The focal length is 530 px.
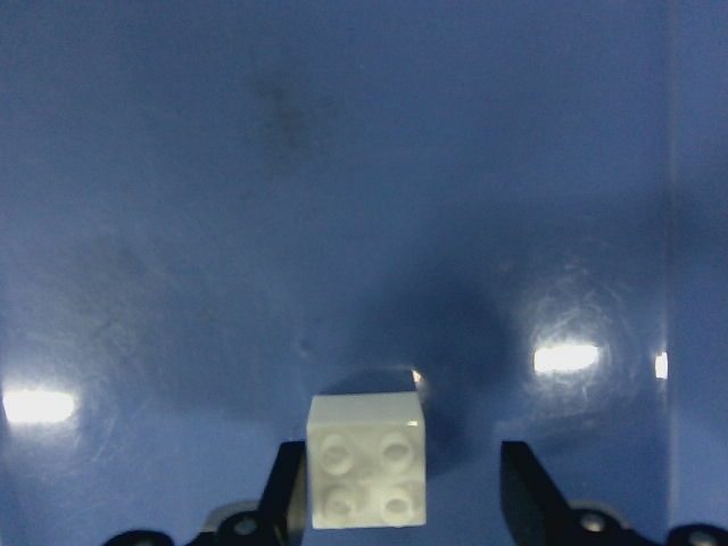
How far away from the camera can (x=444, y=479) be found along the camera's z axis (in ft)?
0.549

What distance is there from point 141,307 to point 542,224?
0.393 ft

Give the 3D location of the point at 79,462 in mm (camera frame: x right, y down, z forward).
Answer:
(-91, 59, 167)

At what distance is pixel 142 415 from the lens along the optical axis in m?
0.164

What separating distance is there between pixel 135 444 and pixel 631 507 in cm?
15.9

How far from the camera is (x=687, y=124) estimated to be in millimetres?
142

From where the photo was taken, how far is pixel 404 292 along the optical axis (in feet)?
0.509

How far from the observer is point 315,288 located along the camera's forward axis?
155 millimetres

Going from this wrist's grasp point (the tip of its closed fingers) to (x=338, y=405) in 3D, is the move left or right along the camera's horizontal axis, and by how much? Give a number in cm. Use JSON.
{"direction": "left", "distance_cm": 2.1}

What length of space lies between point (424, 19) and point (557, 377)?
0.359 feet

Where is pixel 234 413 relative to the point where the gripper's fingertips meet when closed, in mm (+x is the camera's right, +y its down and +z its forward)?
(-53, -15, 3)

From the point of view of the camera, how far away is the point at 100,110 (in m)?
0.146

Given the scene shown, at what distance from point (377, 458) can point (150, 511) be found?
3.22 inches

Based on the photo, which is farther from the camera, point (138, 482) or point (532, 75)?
point (138, 482)

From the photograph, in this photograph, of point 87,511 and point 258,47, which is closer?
point 258,47

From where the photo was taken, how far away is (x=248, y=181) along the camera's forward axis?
5.88 inches

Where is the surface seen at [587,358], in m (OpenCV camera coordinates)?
(0.066, 0.025, 0.159)

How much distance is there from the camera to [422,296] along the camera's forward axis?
0.155m

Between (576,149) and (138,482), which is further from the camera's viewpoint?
(138,482)

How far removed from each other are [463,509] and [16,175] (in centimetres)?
16.8

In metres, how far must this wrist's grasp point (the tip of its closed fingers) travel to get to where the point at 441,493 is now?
0.019

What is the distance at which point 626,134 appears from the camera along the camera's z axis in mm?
146

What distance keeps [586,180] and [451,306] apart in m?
0.052

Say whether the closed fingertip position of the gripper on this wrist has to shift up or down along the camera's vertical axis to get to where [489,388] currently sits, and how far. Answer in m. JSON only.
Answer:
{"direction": "up", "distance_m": 0.023}

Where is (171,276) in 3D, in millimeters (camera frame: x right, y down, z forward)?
(-58, 0, 155)
